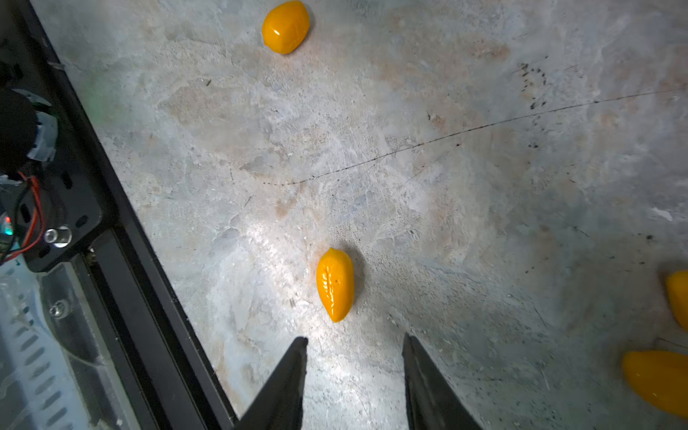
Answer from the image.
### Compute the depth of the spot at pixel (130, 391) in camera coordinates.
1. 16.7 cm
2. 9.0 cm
1

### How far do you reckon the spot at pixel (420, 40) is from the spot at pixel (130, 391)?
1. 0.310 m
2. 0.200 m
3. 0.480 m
1

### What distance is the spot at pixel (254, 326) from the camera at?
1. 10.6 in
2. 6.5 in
2

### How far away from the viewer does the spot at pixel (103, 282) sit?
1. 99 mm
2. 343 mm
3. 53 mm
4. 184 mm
4

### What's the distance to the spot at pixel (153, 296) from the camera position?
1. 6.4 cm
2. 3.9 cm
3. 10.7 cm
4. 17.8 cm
4

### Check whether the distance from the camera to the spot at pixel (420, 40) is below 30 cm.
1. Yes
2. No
1

